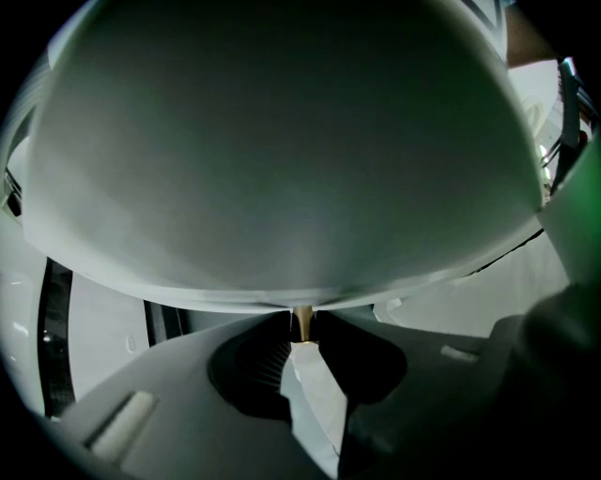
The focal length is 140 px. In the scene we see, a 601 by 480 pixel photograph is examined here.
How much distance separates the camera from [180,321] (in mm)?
522

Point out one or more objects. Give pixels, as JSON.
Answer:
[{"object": "small brass knob stem", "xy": [302, 324]}]
